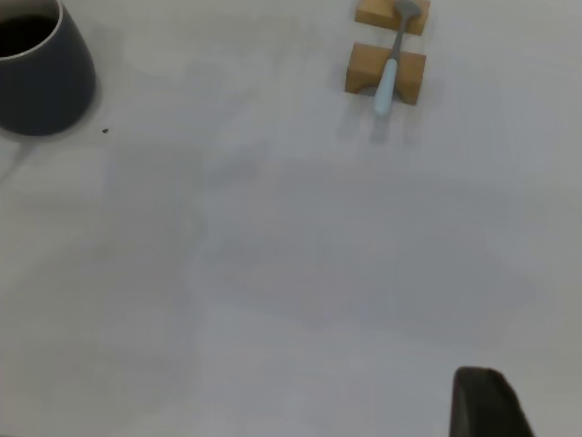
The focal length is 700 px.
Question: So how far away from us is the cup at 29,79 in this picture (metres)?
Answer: ~0.506 metres

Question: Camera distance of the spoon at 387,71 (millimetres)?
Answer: ~562 millimetres

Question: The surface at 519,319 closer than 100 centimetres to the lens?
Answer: yes

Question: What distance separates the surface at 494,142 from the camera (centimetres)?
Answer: ~56.8 centimetres

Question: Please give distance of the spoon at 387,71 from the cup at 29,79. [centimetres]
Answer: ~26.8 centimetres

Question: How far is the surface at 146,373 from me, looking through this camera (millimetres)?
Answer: ~470 millimetres

